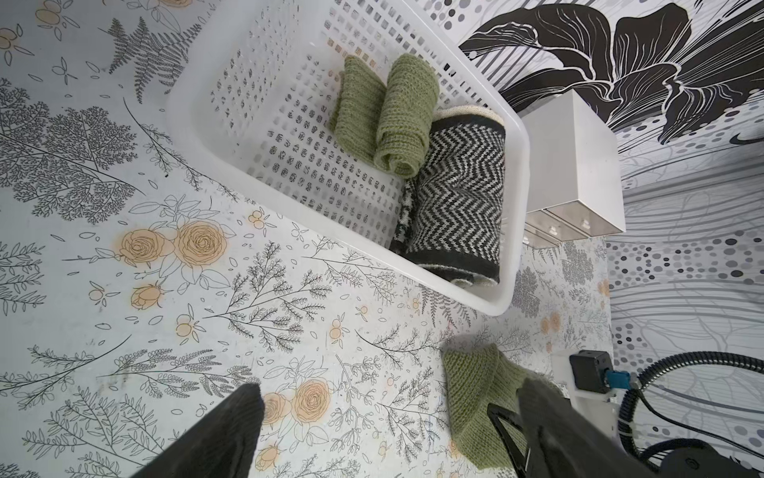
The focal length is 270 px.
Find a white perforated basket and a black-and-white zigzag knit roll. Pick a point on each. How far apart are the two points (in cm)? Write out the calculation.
White perforated basket: at (253, 95), depth ≈ 25.7 cm
Black-and-white zigzag knit roll: at (452, 244), depth ≈ 28.7 cm
Difference across the image ≈ 23.9 cm
Depth difference = 28.7 - 25.7 = 3.0 cm
Total distance = sqrt(difference across the image^2 + depth difference^2) = sqrt(23.9^2 + 3.0^2) = 24.1 cm
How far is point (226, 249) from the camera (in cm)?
26.0
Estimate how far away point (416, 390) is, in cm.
35.1
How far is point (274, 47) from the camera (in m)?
0.26
